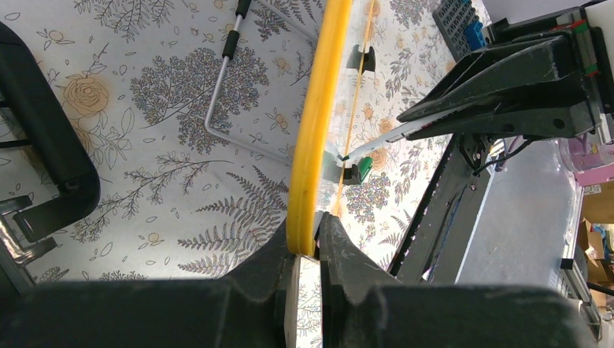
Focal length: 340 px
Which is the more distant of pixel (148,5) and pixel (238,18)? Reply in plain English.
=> Pixel (238,18).
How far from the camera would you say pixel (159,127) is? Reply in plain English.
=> Pixel (159,127) sits about 279 millimeters away.
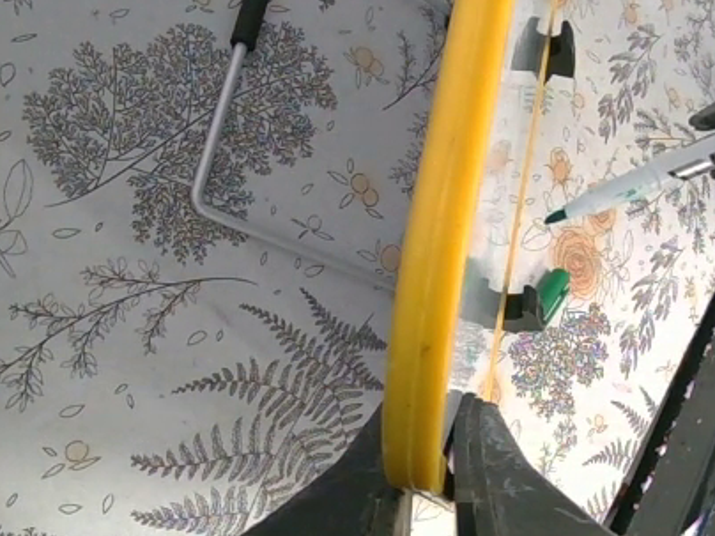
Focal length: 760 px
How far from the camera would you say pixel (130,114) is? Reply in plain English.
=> Pixel (130,114) sits about 303 millimeters away.
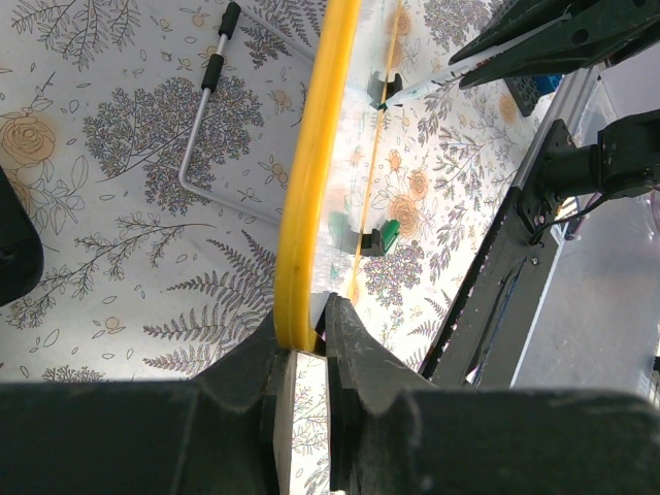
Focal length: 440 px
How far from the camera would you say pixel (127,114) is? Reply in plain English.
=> Pixel (127,114) sits about 280 millimeters away.
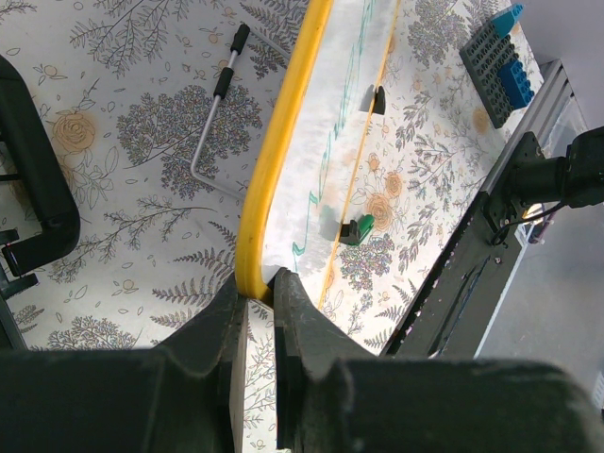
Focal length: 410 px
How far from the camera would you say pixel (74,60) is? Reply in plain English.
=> Pixel (74,60) sits about 277 millimeters away.
